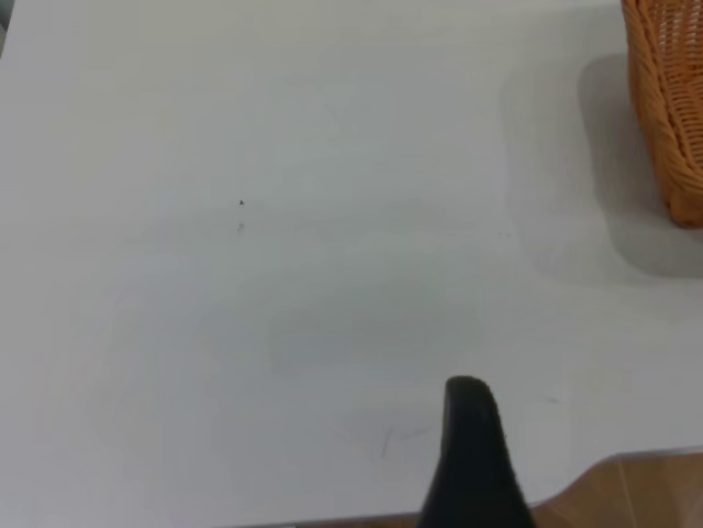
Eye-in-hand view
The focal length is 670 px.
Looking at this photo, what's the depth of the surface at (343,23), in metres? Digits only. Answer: 0.606
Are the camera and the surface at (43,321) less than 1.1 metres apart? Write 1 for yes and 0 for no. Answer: 1
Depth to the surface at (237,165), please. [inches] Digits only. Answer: 20.7
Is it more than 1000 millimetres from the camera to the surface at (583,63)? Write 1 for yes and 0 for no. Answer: 0
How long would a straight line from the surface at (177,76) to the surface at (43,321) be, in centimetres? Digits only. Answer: 23.9
